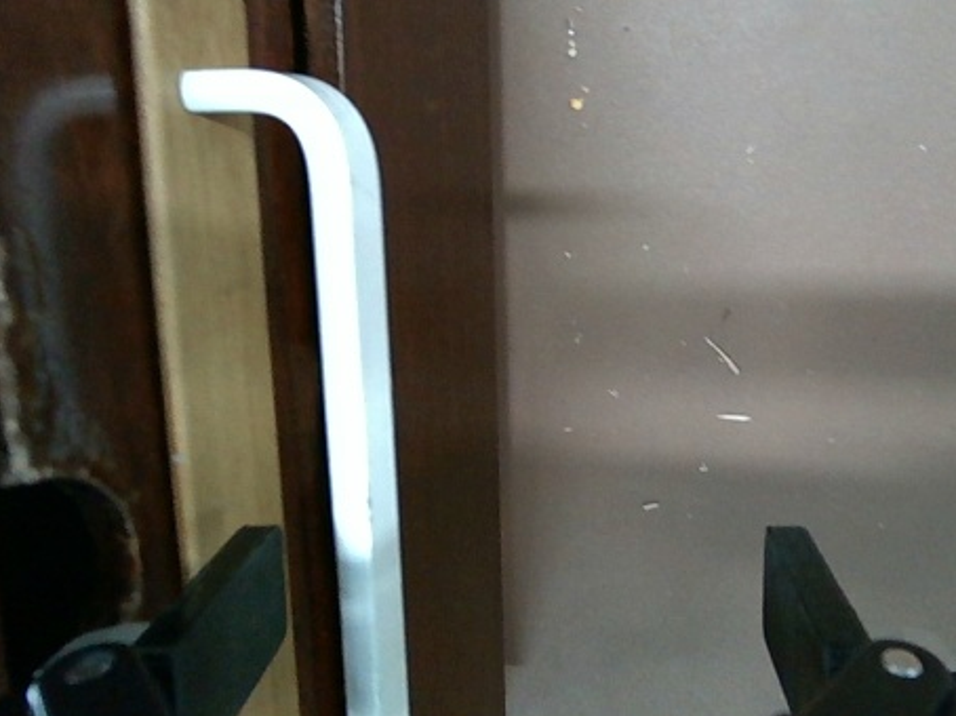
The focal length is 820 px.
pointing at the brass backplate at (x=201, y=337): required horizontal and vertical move left: 0.060m, then up: 0.045m
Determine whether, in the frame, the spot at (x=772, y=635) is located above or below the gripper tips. below
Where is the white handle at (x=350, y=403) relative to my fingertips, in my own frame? left: 0.031m, then up: 0.033m, then back: 0.010m
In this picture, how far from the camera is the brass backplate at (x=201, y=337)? 0.153m
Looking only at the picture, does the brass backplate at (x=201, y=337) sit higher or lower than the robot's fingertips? higher
